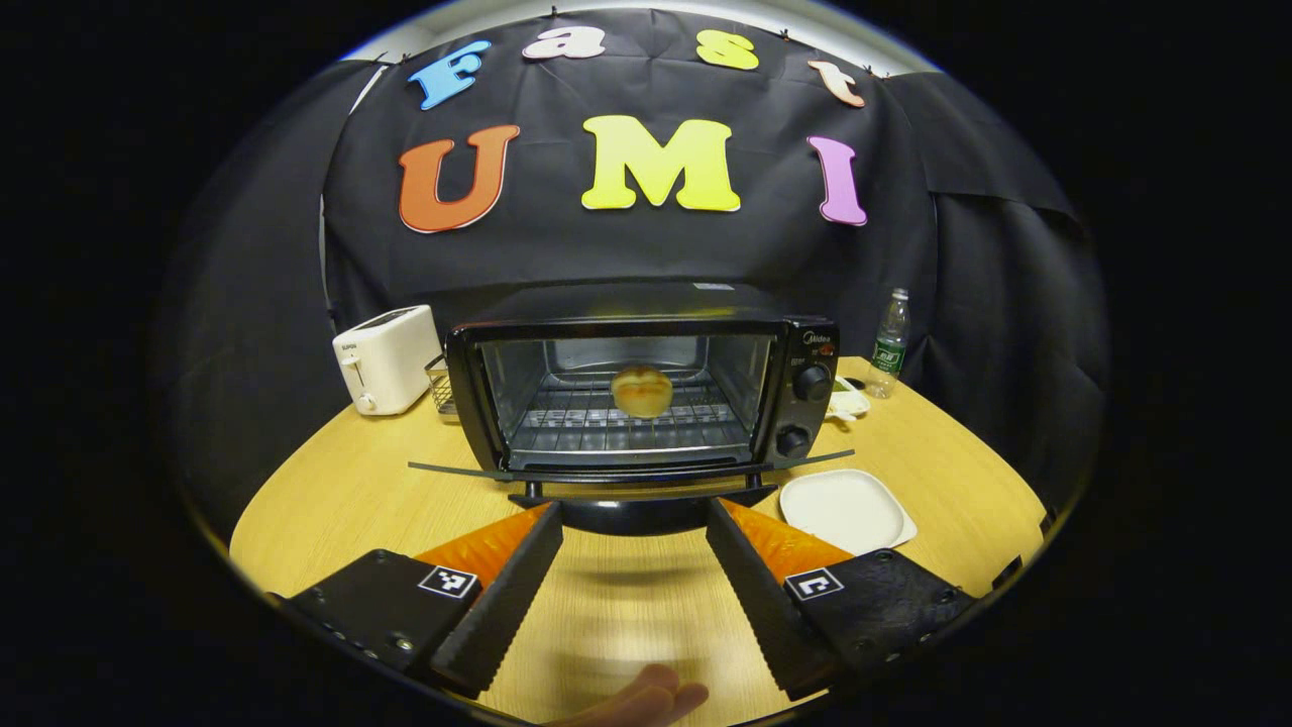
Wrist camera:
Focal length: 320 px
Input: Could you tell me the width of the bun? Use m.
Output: 0.060 m
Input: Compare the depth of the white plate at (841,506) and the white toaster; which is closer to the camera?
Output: the white plate
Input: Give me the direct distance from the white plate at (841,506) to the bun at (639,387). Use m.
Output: 0.253 m
